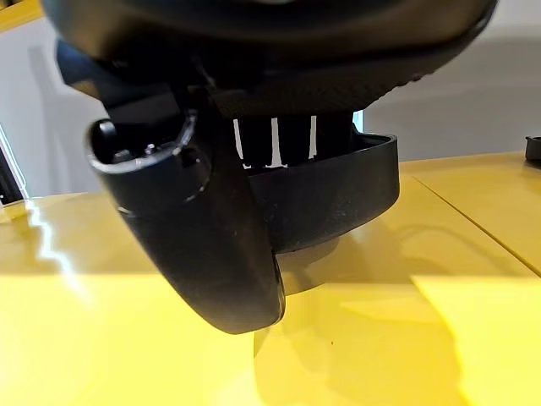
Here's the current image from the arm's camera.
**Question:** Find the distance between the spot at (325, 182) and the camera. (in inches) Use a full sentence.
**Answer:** The camera is separated from the spot at (325, 182) by 3.6 inches.

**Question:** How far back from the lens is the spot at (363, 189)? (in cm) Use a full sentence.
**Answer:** The distance from the camera to the spot at (363, 189) is 9.8 centimetres.

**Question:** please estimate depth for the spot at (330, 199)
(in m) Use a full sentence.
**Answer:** In camera coordinates, the spot at (330, 199) has a depth of 0.094 metres.

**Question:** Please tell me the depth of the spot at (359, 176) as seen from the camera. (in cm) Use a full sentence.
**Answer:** The estimated depth of the spot at (359, 176) from the camera is 9.6 centimetres.

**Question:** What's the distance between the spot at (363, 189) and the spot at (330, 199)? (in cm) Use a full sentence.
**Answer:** Measured point to point, the spot at (363, 189) and the spot at (330, 199) are 1.4 centimetres apart.

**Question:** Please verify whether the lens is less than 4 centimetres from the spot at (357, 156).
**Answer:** no

